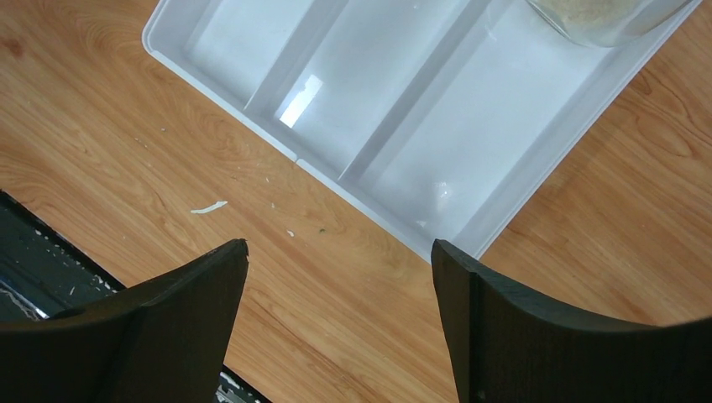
- How far must the jaws travel forward to reach the level of the white tray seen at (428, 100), in inches? Roughly is fine. Reply in plain English.
- 6 inches in the pointing direction.
- The jar closer than 4 inches to the fingertips? Answer yes or no.
- no
- The white tray sits on which side of the fingers, left or right? Reply in plain English.
- It's right for the white tray.
